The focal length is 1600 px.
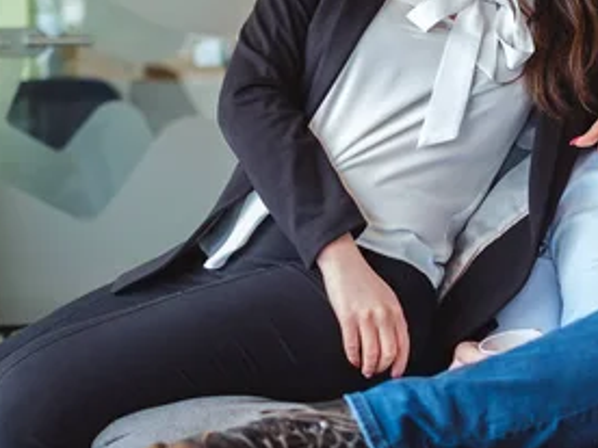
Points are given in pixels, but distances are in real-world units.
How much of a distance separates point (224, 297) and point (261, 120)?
0.25m

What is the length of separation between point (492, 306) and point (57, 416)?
1.95ft

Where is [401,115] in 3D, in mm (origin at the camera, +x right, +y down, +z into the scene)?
(137, -144, 2132)

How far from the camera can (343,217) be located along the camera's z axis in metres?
2.03

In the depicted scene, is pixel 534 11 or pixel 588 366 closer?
pixel 588 366

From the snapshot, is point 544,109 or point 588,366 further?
point 544,109

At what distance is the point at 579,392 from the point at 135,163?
12.5 feet

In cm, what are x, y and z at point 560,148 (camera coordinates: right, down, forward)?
(36, -10, 220)

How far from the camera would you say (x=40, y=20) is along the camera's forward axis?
527 centimetres

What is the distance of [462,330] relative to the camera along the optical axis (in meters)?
2.18

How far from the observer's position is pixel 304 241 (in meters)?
2.03

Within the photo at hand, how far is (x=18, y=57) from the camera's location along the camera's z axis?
5259 millimetres

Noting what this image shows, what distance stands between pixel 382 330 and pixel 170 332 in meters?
0.26

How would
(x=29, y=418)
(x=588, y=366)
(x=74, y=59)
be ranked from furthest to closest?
(x=74, y=59) > (x=29, y=418) > (x=588, y=366)

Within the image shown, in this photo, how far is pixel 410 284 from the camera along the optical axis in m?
2.10

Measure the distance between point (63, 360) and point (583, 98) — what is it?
789 mm

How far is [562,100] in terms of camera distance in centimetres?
219

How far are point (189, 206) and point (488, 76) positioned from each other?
3.26 m

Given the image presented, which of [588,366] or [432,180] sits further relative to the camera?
[432,180]

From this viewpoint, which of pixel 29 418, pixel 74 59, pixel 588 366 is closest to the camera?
pixel 588 366

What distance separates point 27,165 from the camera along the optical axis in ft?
17.4

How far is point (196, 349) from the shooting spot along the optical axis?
2.01 metres

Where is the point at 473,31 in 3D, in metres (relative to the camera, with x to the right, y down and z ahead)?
(0.23, -0.26, 2.14)
